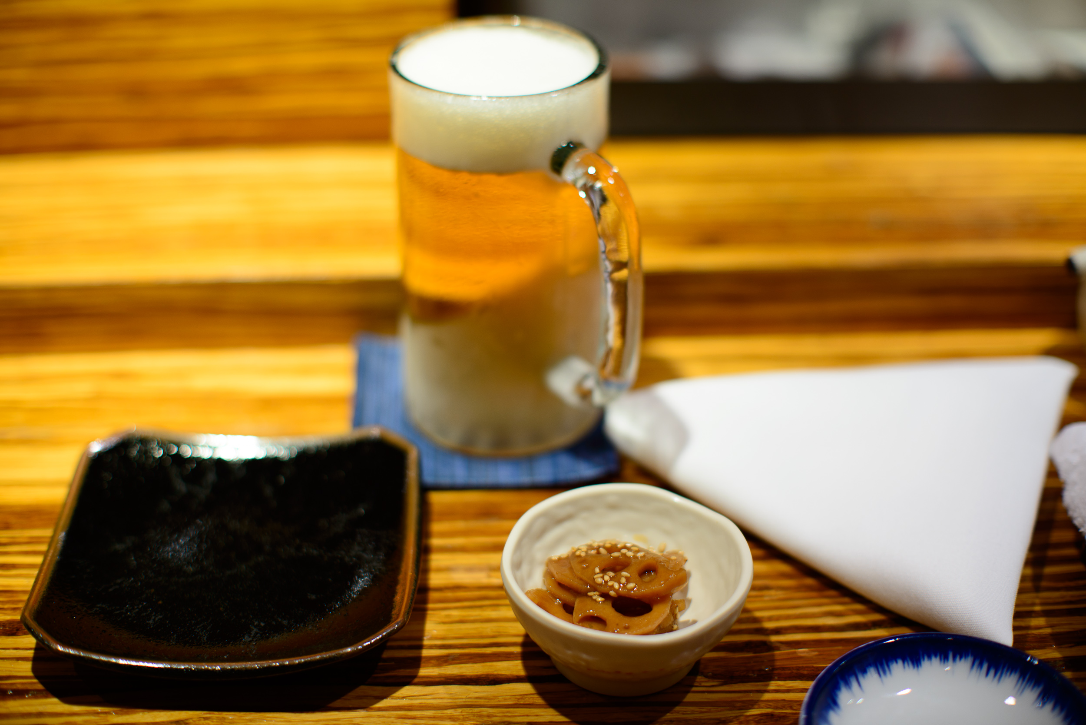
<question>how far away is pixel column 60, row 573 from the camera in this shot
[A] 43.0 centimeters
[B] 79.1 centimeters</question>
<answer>A</answer>
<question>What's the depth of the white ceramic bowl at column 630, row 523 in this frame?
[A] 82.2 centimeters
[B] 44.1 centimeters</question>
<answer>B</answer>
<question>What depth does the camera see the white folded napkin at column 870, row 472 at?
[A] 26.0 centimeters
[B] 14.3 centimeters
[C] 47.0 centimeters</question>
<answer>C</answer>
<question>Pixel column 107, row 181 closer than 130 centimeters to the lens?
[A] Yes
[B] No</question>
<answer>A</answer>
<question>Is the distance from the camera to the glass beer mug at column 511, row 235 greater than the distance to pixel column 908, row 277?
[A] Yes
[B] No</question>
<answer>B</answer>
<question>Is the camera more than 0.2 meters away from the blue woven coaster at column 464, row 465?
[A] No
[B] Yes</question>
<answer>B</answer>
